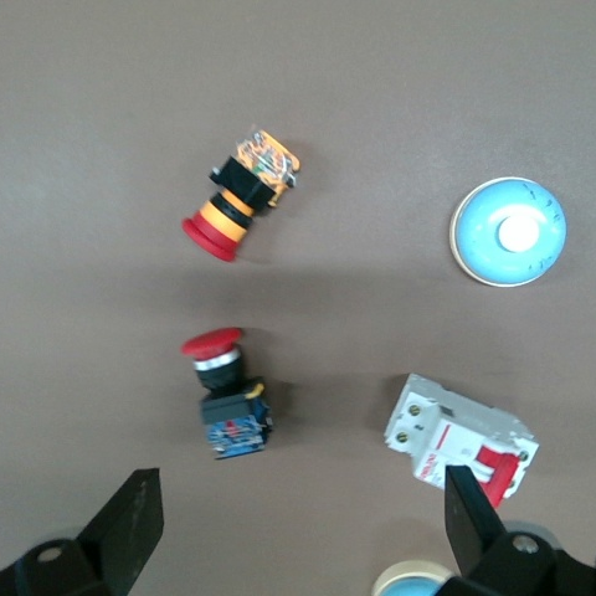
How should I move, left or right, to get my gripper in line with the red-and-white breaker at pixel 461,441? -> right
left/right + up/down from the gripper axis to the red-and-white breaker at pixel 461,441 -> 77 mm right and 23 mm down
